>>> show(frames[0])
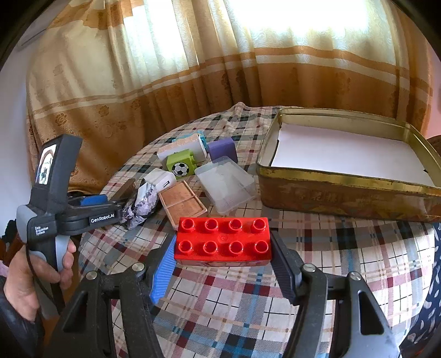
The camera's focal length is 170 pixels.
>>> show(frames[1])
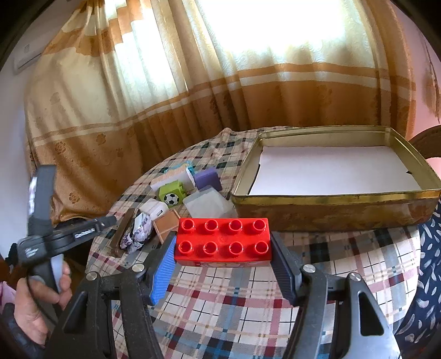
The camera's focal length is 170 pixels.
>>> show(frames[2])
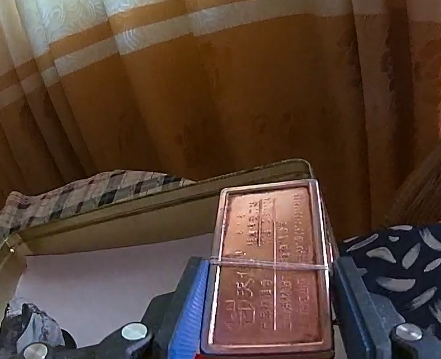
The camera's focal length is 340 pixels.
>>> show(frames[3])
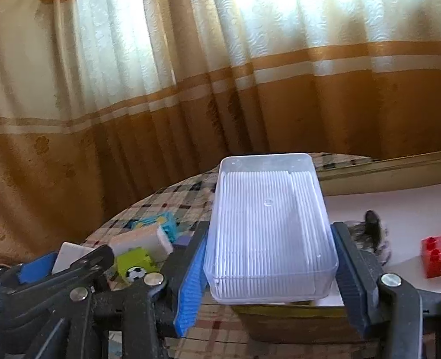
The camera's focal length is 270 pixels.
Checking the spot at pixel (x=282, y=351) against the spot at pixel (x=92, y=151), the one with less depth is the spot at pixel (x=282, y=351).
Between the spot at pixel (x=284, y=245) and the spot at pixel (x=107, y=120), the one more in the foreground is the spot at pixel (x=284, y=245).
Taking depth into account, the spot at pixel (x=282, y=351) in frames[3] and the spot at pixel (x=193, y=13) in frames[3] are 78.6 centimetres apart.
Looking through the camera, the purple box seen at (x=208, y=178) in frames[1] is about 27.4 centimetres away.
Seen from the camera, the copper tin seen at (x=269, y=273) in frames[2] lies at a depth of 11.1 centimetres.
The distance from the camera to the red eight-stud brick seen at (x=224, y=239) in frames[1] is 10.4 centimetres.
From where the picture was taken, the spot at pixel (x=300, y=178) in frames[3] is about 12.4 centimetres away.
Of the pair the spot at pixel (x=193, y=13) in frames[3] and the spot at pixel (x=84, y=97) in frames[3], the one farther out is the spot at pixel (x=84, y=97) in frames[3].
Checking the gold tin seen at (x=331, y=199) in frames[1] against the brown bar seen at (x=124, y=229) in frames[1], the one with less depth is the gold tin.
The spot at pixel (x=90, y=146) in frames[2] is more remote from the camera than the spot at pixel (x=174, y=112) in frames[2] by 9.1 centimetres.
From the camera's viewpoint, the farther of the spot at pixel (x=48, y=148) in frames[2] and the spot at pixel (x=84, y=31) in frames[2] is the spot at pixel (x=48, y=148) in frames[2].
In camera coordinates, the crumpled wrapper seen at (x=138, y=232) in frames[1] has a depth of 21.5 centimetres.
